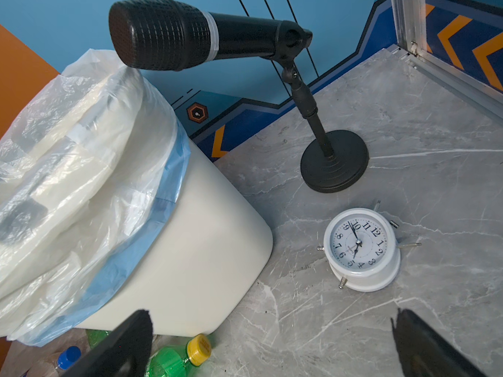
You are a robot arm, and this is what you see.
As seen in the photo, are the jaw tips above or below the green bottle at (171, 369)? The jaw tips appear above the green bottle at (171, 369) in the photo.
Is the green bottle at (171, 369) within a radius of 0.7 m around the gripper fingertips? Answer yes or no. yes
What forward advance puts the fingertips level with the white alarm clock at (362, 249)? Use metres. About 0.163 m along the axis.
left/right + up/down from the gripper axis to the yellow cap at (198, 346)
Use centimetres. To line the gripper up with the yellow cap at (198, 346) in its own frame, it should move 9.4 cm left and 23.7 cm down.
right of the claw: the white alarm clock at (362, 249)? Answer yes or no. yes
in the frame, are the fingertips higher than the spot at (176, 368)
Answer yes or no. Yes.
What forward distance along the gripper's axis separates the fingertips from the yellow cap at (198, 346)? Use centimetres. Roughly 13.7 cm ahead of the tips.
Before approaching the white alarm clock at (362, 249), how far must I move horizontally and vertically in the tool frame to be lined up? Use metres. The gripper should go 0.109 m right and 0.110 m down.
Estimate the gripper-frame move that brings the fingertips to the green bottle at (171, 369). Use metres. The fingertips will meet the green bottle at (171, 369) after a gripper-frame move of 0.126 m left, 0.255 m down and 0.121 m forward.
